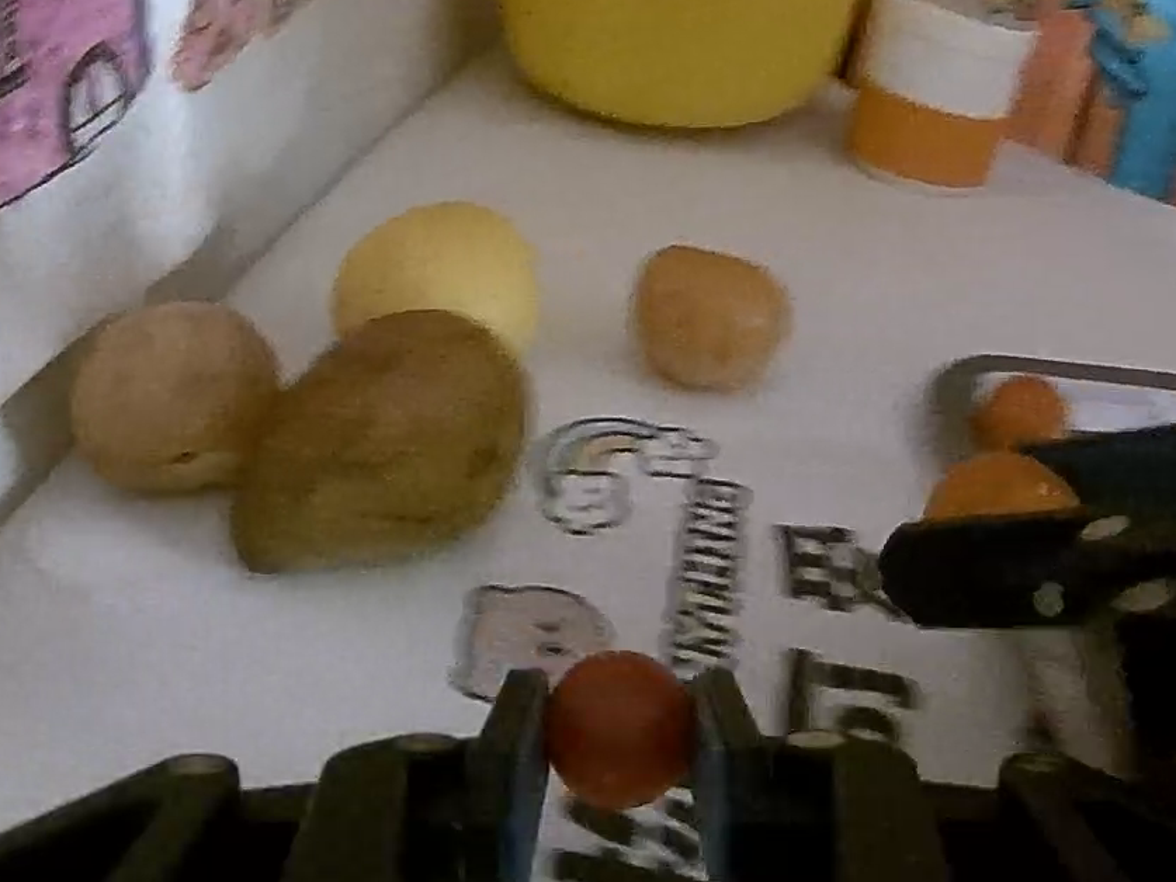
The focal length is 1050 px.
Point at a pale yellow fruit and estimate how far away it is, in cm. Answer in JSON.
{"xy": [455, 259], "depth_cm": 26.2}
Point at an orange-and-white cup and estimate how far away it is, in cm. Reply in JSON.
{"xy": [940, 51], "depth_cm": 44.2}
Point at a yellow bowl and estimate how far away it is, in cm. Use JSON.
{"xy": [635, 37], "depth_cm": 42.5}
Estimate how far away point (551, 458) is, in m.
0.278
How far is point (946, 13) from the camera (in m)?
0.431
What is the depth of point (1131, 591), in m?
0.110
